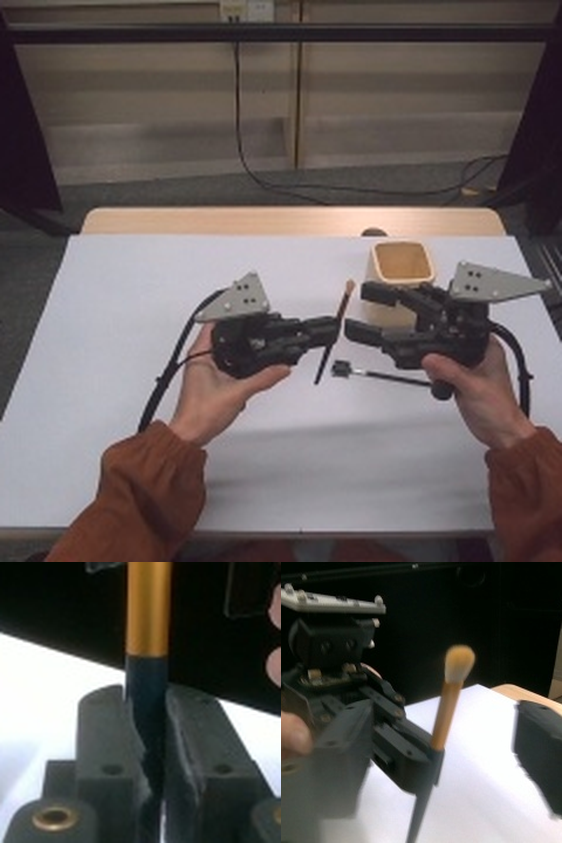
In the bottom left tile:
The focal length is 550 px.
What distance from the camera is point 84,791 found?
0.218 feet

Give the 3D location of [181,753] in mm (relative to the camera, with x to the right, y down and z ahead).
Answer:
(5, 7, 75)

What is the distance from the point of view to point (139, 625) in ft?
0.286

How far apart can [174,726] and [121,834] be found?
20 millimetres

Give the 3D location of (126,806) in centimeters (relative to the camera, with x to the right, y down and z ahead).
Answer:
(-0.2, 1.3, 6.8)

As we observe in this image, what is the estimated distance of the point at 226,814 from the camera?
0.219 feet

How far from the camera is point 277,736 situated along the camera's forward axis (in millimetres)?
472

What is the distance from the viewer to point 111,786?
67 mm

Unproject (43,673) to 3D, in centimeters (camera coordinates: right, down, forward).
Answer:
(-8.8, -2.6, 48.7)

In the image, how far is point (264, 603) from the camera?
8.01 inches

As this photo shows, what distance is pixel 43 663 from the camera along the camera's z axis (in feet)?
1.653

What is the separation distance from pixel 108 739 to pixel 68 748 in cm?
32.1

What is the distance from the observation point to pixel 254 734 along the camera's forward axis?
1.529 feet

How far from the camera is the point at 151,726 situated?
9.0 centimetres
